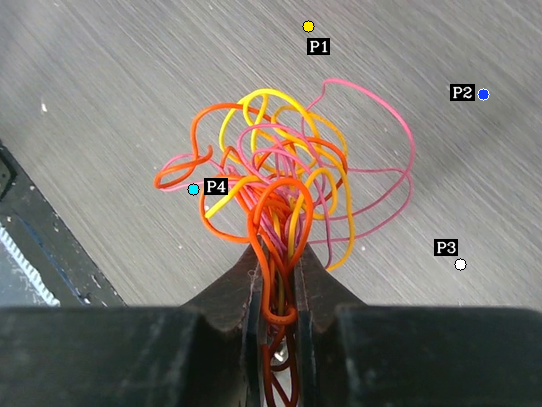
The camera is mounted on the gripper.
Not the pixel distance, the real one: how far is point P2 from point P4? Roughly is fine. Approximately 29 centimeters.
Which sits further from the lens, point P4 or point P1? Point P4.
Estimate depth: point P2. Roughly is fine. Approximately 27 centimeters.
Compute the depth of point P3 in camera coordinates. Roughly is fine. 30 centimeters or so.
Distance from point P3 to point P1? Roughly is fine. Around 25 centimeters, point to point.
